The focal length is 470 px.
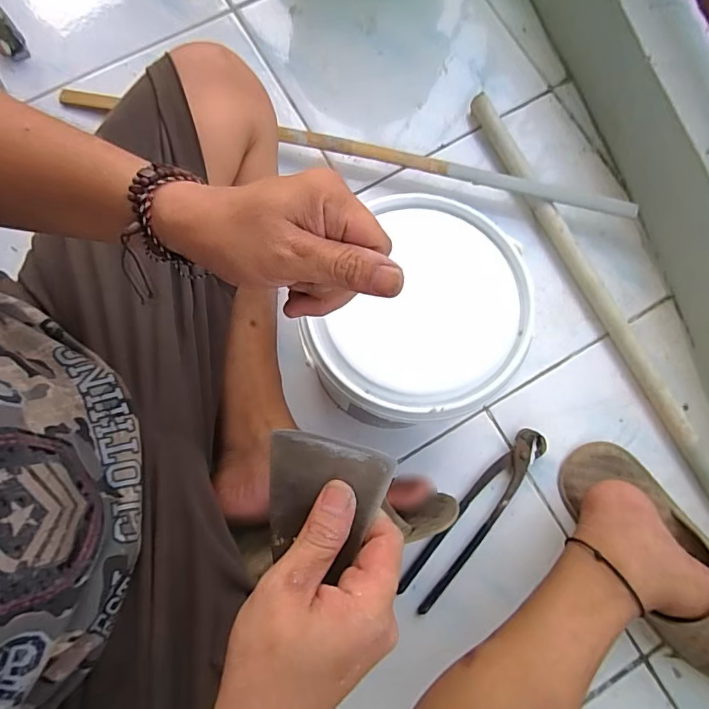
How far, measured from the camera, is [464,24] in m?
0.603

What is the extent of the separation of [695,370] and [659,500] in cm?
16.6

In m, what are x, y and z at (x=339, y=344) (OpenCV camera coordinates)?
(-0.010, -0.007, 0.336)

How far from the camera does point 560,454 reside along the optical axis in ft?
1.697

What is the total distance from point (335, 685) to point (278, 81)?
0.657 meters

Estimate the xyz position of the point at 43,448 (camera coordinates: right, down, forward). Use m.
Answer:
(-0.179, 0.055, 0.271)

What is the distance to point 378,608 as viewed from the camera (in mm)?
214

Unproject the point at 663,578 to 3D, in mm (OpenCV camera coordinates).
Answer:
(273, 198, 409)

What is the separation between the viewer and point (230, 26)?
62.9 centimetres

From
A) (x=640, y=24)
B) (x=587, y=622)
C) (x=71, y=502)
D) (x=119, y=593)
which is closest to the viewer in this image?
(x=71, y=502)

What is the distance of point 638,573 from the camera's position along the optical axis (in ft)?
1.341

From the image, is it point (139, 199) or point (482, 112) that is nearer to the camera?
point (139, 199)

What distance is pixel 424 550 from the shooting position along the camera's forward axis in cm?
49.4

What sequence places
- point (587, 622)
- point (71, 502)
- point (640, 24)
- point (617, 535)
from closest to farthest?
point (71, 502)
point (587, 622)
point (617, 535)
point (640, 24)

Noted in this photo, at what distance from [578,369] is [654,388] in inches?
3.16

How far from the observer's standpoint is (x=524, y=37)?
2.047 feet

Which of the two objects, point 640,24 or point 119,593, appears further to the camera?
point 640,24

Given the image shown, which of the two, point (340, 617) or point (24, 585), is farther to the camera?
point (24, 585)

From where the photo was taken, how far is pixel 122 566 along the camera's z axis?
0.301 metres

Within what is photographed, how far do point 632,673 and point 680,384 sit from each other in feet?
1.042

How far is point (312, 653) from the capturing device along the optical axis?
0.656ft

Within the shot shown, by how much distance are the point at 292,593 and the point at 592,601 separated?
1.041 feet

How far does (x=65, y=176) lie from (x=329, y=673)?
10.97 inches
